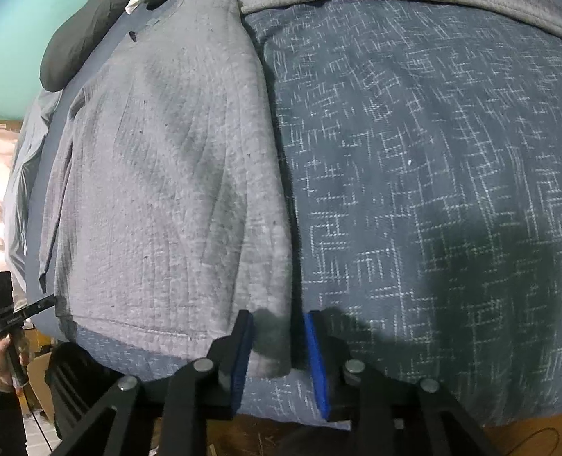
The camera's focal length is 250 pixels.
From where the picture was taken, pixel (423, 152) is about 111 millimeters away.
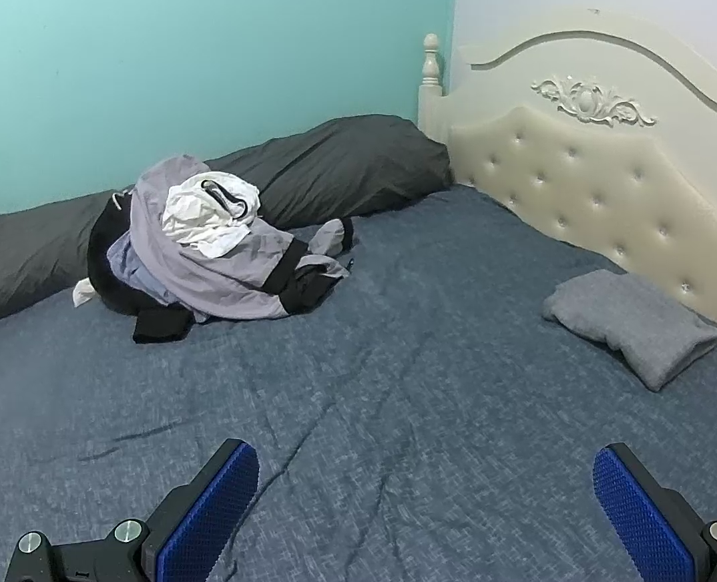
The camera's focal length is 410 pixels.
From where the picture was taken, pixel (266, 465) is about 489 millimeters away.
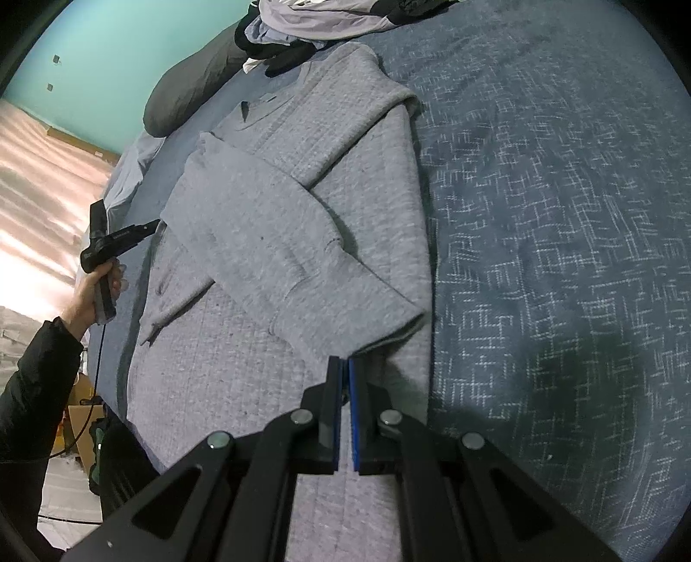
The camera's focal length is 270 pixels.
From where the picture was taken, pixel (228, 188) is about 303 millimeters away.
